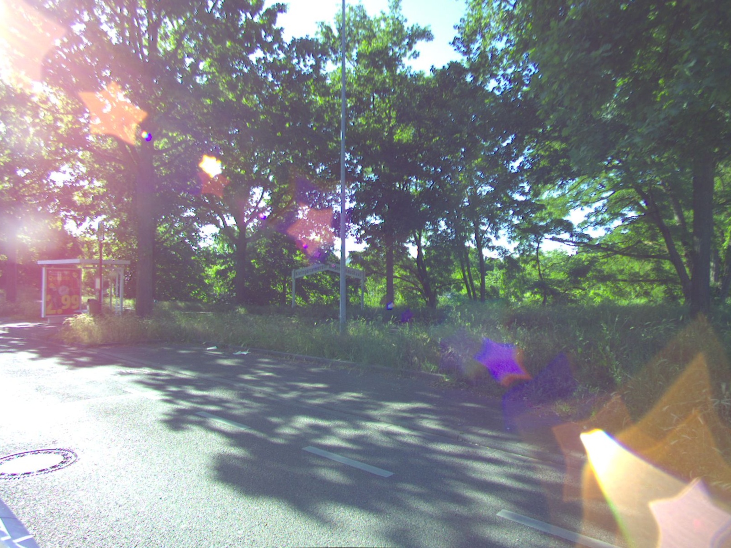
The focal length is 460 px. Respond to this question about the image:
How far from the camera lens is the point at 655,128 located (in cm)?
353

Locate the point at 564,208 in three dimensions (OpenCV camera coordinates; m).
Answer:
(12.24, -3.89, 28.58)

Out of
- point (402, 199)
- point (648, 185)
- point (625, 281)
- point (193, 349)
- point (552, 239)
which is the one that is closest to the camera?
point (193, 349)

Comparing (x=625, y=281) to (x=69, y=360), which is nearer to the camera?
(x=69, y=360)

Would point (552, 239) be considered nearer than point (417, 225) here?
No

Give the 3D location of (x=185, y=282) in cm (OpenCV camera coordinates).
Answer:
(-1258, 59, 3134)

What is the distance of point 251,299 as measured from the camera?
26439mm

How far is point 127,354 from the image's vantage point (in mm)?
10601

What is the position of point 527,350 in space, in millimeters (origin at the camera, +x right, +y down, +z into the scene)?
(2463, 1136, 7037)

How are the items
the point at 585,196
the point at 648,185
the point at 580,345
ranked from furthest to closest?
1. the point at 585,196
2. the point at 648,185
3. the point at 580,345

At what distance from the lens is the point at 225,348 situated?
35.0 feet

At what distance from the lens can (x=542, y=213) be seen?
79.7 feet

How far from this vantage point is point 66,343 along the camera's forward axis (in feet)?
38.9

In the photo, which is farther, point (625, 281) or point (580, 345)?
point (625, 281)

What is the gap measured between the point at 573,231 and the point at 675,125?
19585 mm

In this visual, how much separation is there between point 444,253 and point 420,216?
521cm

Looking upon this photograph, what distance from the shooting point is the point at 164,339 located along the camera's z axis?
11856 mm

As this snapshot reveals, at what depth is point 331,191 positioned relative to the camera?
965 inches

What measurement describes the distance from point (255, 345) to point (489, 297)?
19.0 m

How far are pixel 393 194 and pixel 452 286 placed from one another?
11.0m

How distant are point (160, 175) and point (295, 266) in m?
11.3

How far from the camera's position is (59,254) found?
54953mm

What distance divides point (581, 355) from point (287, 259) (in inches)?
1035
